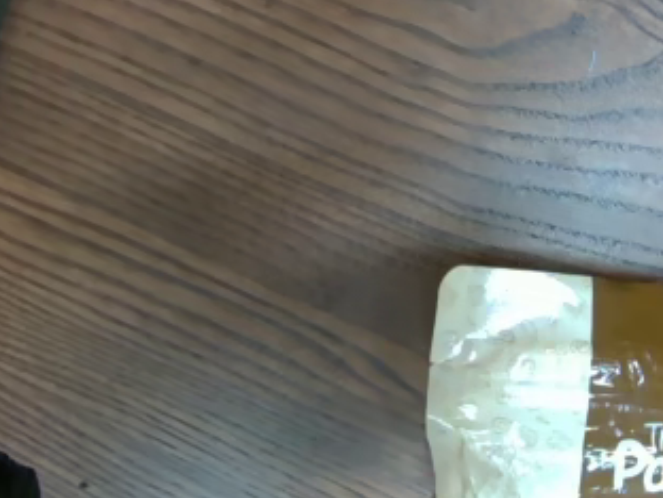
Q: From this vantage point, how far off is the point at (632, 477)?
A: 18.7 cm
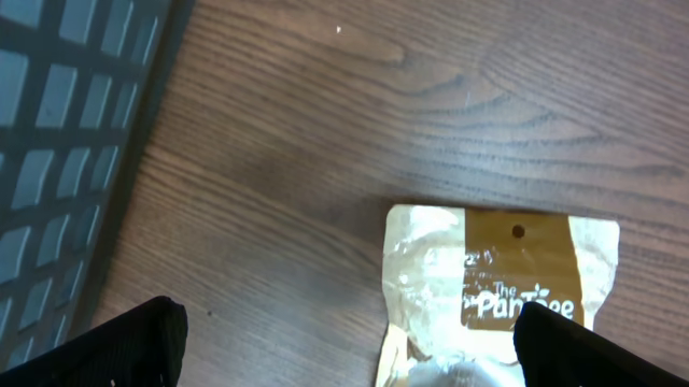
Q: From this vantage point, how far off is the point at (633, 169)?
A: 21.7 cm
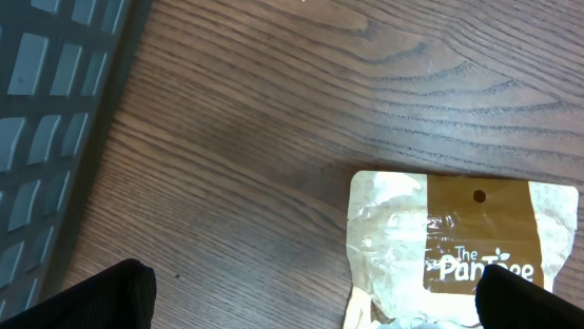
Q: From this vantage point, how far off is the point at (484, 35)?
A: 20.9 cm
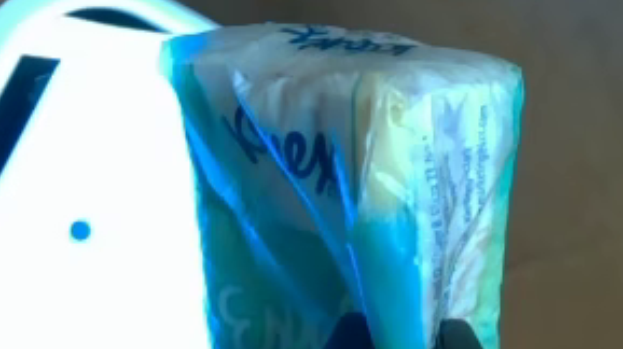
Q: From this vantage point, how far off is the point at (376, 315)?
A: 8.0 cm
